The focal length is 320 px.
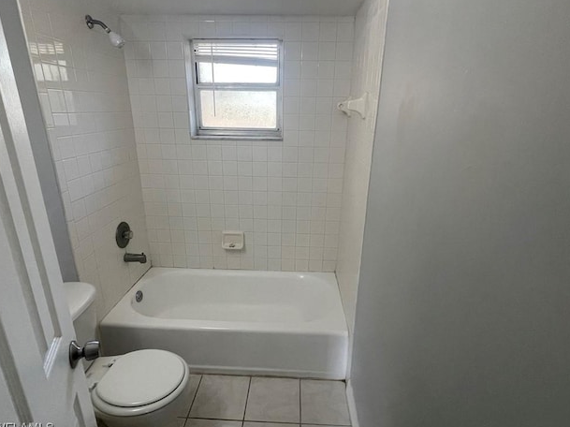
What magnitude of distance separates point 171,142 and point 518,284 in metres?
2.10

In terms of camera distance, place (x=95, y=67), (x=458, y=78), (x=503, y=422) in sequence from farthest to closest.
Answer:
(x=95, y=67) > (x=458, y=78) > (x=503, y=422)

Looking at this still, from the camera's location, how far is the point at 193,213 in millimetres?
2302

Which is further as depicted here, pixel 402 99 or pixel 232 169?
pixel 232 169

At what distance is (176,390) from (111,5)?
197cm

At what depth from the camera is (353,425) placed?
1.54 meters

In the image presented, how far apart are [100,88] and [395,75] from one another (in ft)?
5.02

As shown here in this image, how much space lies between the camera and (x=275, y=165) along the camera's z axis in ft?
7.11

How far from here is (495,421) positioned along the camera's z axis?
0.50 metres

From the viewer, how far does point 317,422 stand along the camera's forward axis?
5.18 ft

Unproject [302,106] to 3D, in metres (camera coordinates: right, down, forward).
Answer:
(0.11, -0.69, 2.05)

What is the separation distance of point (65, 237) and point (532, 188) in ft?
5.64

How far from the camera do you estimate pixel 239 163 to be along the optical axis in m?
2.17

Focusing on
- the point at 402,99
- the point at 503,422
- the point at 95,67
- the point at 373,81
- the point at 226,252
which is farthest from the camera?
the point at 226,252

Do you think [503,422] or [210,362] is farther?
[210,362]

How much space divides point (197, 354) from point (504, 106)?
1.87 metres

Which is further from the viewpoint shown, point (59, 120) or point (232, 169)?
point (232, 169)

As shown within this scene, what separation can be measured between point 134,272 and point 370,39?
1.98m

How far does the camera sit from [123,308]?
1.88 metres

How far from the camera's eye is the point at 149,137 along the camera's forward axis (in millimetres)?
2128

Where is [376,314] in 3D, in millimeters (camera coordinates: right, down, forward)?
(351, 386, 1215)

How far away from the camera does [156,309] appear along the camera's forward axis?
2254 mm

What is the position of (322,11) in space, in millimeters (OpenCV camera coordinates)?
(211, -1143, 1809)
